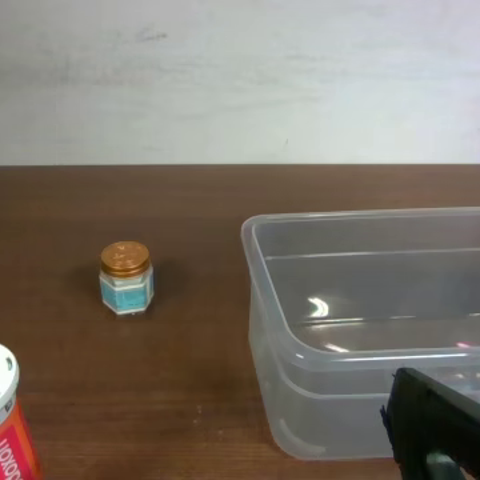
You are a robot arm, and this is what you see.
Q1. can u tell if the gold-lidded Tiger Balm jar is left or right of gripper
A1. left

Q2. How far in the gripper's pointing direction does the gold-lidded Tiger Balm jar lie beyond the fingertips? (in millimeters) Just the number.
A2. 221

